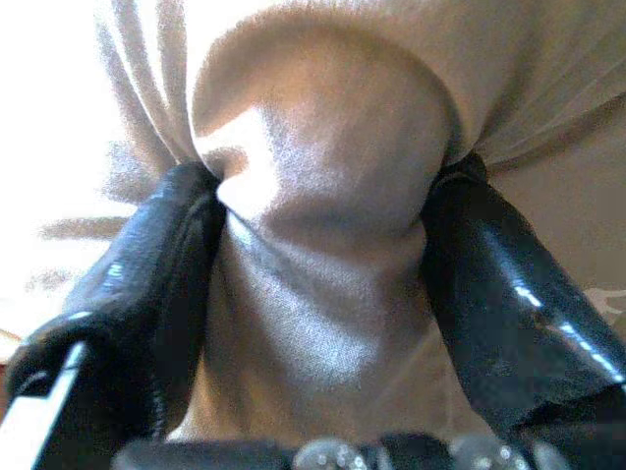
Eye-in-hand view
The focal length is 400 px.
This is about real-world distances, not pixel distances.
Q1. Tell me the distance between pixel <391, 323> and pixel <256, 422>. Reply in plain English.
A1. approx 34 millimetres

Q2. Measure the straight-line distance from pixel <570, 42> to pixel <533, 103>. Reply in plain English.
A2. That's roughly 11 millimetres.

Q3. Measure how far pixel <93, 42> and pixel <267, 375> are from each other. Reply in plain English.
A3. Around 79 millimetres, point to point.

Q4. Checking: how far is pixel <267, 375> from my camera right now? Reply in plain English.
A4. 75 millimetres, roughly.

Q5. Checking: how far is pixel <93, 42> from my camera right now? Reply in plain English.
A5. 83 millimetres, roughly.

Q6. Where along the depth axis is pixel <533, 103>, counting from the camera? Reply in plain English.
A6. The camera is 71 millimetres from pixel <533, 103>.

